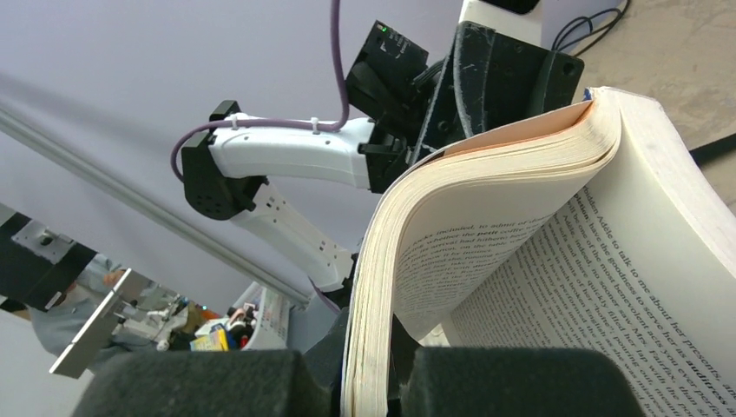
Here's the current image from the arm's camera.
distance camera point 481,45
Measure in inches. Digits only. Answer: 8.8
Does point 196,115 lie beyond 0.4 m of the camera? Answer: Yes.
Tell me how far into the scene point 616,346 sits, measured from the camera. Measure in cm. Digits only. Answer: 16.7
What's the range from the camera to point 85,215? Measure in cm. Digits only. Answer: 91.6
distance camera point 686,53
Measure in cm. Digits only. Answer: 53.5
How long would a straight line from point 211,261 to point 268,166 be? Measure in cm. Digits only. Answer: 70.9
